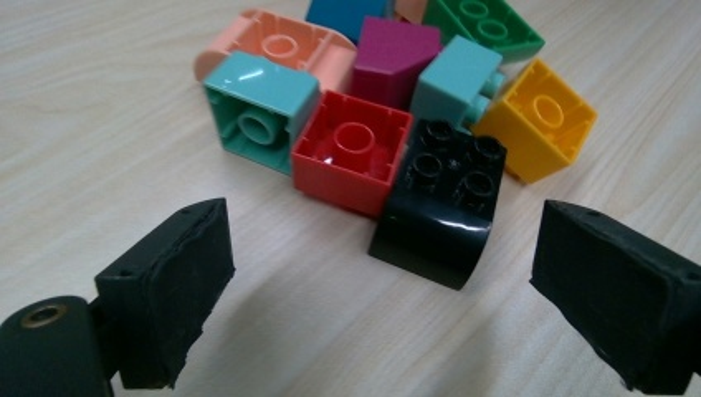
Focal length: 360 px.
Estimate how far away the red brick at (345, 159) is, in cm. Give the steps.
True size ≈ 3.6 cm
Edge pixels: (331, 202), (365, 100)
Size in pixels = √((365 − 331)² + (202 − 100)²) = 108 px
Distance = focal length × true size ÷ size in pixels = 360 × 3.6 ÷ 108 = 12.0 cm
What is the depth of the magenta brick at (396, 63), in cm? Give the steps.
True size ≈ 2.4 cm
Edge pixels: (356, 53), (421, 69)
Size in pixels = √((421 − 356)² + (69 − 53)²) = 67 px
Distance = focal length × true size ÷ size in pixels = 360 × 2.4 ÷ 67 = 12.9 cm
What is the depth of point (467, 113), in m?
0.122
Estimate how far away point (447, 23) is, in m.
0.158
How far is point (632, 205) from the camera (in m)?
0.138
